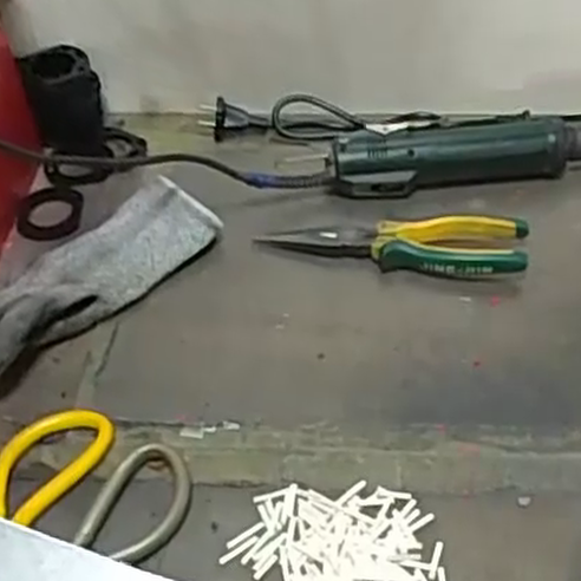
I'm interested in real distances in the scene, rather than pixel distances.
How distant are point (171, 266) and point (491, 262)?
23.1 centimetres

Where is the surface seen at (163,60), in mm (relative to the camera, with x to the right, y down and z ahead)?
(-107, -192, 768)

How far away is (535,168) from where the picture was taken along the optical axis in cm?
68.8

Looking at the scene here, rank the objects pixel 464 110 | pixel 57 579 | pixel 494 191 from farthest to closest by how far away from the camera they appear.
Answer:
pixel 464 110 → pixel 494 191 → pixel 57 579

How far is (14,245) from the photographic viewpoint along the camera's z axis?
0.685m

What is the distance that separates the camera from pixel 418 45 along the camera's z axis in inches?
29.59

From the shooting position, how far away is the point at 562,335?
58.7 centimetres

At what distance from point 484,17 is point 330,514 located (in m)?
0.433

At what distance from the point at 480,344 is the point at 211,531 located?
0.736 feet

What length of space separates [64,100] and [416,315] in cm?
35.0

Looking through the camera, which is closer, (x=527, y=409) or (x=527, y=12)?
(x=527, y=409)

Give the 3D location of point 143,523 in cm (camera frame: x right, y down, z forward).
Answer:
(-8.7, 13.9, 50.7)

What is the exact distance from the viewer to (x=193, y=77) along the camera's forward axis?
779 mm

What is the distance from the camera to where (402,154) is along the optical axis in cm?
68.6

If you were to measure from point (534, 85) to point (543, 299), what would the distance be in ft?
0.746

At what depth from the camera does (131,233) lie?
0.647 meters

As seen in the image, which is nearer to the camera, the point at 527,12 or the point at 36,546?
the point at 36,546

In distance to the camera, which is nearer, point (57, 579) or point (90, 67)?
point (57, 579)

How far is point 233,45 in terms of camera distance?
75.9 cm

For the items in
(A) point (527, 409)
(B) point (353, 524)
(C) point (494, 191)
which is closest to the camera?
(B) point (353, 524)

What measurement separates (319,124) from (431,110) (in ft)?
0.321

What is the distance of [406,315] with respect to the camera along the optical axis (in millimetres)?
612

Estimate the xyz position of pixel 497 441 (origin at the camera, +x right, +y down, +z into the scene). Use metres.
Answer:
(0.130, 0.094, 0.530)
